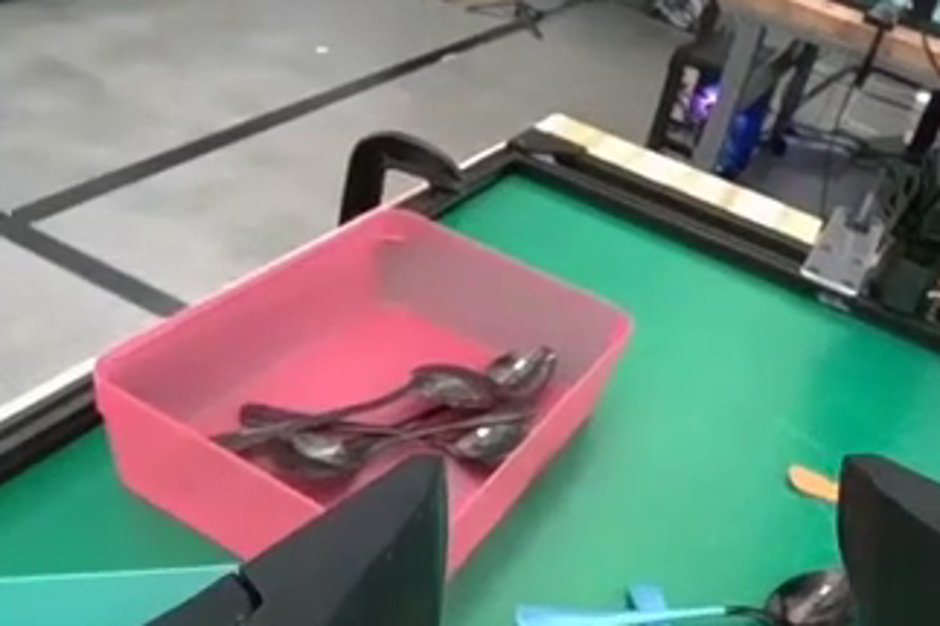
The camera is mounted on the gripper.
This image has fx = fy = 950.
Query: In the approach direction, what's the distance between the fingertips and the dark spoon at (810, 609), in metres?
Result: 0.306
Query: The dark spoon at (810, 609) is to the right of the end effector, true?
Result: Yes
